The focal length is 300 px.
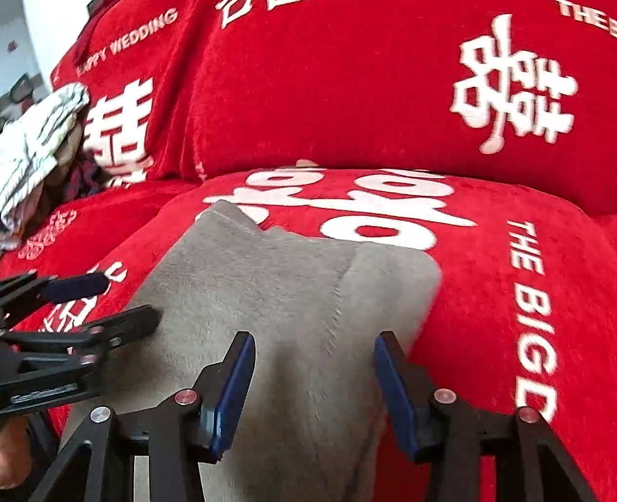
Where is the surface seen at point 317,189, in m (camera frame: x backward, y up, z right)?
(-0.434, 0.090, 0.013)

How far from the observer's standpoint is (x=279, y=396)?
5.23 inches

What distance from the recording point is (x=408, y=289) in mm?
179

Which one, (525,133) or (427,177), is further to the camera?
(427,177)

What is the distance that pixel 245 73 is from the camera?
44.5cm

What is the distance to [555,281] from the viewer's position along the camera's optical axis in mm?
211

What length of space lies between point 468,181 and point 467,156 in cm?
4.1

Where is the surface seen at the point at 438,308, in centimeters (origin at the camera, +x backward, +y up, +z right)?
(-21.8, -4.5, 10.2)

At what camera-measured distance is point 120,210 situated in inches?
21.47

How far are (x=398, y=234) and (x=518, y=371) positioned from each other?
18.6 cm

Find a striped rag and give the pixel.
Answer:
(28, 150)

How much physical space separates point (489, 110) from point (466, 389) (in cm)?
35.8

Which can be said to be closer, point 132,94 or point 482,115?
point 482,115

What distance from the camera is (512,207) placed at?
0.33 m

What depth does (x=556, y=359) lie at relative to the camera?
0.15 m

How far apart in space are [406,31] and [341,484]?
483 mm

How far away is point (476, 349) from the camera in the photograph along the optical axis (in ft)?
0.60

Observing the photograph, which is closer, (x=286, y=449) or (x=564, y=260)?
(x=286, y=449)
